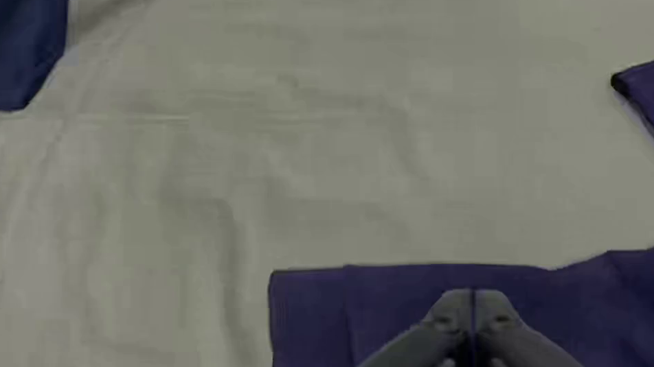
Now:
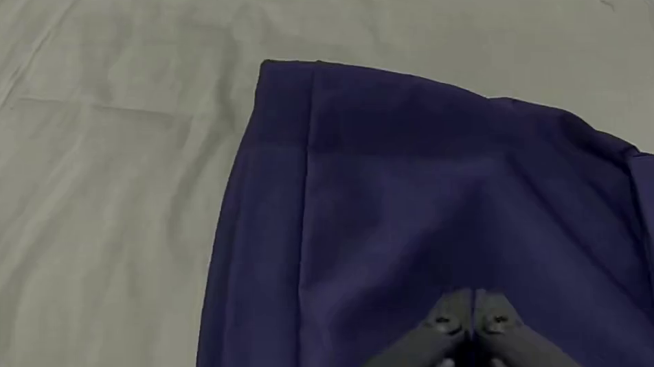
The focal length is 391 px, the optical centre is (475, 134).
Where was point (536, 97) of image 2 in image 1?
[629, 221]
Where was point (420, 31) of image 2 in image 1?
[469, 153]
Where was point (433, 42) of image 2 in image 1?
[490, 168]
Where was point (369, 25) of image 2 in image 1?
[401, 160]
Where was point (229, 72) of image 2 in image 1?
[228, 276]
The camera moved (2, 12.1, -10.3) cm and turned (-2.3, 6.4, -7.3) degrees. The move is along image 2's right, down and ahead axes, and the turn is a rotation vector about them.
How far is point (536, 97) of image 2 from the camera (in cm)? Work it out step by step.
Same point in image 1: (629, 221)
Lens distortion: too large to triangulate
Depth ≈ 44.4 cm
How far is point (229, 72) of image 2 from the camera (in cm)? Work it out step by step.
Same point in image 1: (228, 276)
Lens distortion: too large to triangulate
Depth ≈ 30.6 cm
